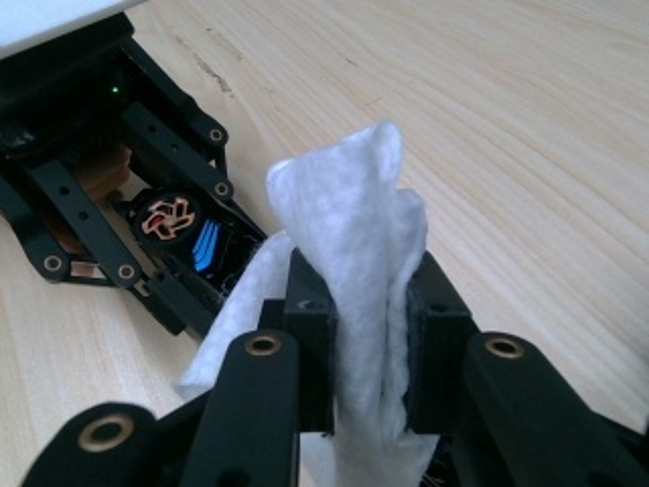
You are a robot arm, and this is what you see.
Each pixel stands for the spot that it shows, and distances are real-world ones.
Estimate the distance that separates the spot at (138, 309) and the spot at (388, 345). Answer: 0.145 m
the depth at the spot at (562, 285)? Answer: 0.189 m
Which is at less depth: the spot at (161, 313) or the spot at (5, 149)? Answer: the spot at (5, 149)
